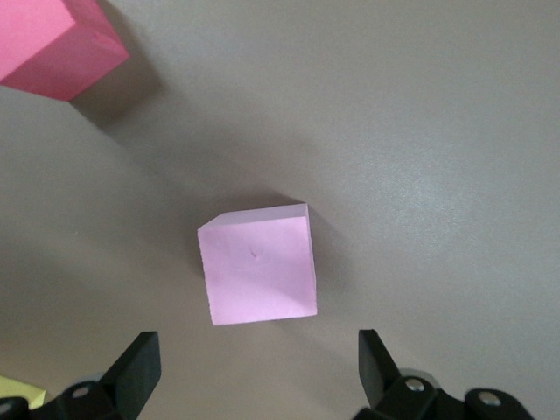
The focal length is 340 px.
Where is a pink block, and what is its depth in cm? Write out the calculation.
Pixel: (257, 253)
Endpoints: (203, 271), (312, 259)
Apparent span = √((312 - 203)² + (271 - 259)²) = 110 px
Physical span ≈ 6.4 cm
Distance = focal length × physical span / apparent span = 340 × 6.4 / 110 = 19.8 cm
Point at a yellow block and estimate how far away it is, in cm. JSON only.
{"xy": [24, 389], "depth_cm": 27.9}
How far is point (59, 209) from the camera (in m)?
0.261
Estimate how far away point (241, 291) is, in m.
0.198
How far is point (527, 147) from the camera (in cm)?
23.2
